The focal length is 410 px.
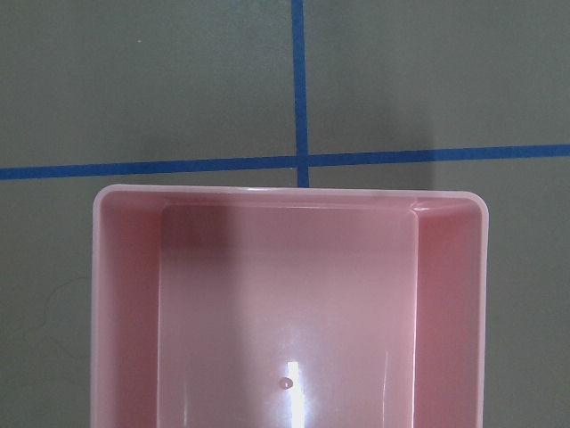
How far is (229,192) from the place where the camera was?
253 millimetres

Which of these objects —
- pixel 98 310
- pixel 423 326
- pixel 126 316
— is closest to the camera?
pixel 98 310

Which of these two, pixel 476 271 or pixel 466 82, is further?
pixel 466 82

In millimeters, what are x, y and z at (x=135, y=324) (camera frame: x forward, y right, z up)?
(311, -113, -84)

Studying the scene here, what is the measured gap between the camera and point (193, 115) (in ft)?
1.161

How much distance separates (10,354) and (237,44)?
0.336m

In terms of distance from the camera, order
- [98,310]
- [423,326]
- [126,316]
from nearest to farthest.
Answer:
[98,310], [126,316], [423,326]

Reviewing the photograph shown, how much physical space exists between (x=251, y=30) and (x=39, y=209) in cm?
24.0

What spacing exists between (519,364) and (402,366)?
102 mm

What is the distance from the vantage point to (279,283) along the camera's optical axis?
352mm

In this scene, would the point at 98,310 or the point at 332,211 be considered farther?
the point at 332,211

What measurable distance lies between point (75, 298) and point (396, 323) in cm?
27.9

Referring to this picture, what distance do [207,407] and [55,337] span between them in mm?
147

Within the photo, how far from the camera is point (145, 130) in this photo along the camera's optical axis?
0.355 meters

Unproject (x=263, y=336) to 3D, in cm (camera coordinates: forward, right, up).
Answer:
(35.2, -2.0, -10.6)

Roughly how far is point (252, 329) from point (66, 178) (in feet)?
0.679

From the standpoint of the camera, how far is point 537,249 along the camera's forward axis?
1.154ft

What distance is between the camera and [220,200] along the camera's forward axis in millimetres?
319

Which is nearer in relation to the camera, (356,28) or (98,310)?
(98,310)

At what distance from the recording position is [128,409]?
0.302 meters

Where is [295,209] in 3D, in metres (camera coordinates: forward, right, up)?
(0.351, 0.008, 0.002)

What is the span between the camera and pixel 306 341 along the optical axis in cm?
35.2

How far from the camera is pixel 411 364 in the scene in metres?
0.352
